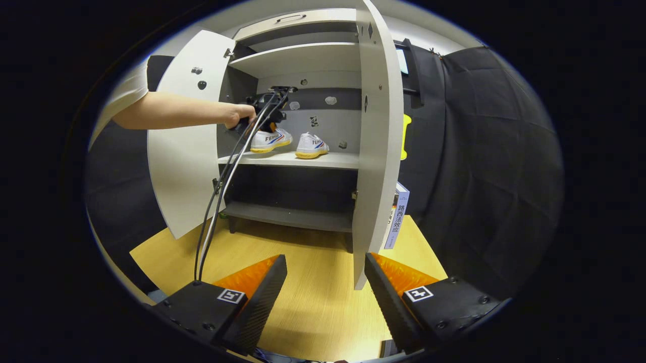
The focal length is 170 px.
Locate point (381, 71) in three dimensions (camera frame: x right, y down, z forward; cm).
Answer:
(6.8, -15.1, 13.4)

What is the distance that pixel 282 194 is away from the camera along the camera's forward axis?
0.665 meters

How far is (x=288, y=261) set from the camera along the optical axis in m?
0.445

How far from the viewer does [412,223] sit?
667 millimetres

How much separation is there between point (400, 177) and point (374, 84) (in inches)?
30.77

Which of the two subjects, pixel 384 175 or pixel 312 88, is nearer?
pixel 384 175

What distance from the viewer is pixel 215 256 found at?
404mm

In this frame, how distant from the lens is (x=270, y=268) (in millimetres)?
109

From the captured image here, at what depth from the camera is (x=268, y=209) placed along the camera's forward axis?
1.739 feet

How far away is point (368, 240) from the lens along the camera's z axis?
7.97 inches

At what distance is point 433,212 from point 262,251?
40.02 inches

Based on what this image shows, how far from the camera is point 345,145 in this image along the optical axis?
2.145 ft

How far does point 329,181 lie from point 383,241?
0.372 m

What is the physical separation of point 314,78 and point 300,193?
1.940 ft

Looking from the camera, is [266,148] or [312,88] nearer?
[266,148]

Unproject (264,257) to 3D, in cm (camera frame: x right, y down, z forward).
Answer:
(-19.3, 26.5, 44.8)

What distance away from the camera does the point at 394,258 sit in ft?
1.468

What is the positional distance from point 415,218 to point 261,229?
3.148 feet

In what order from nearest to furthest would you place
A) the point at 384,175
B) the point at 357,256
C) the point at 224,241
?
the point at 384,175
the point at 357,256
the point at 224,241

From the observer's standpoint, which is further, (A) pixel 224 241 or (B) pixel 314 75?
(B) pixel 314 75

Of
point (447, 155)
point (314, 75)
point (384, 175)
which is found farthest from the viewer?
point (447, 155)

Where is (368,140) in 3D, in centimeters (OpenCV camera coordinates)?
(7.8, -9.1, 26.7)

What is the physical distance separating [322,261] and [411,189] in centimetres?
73.5
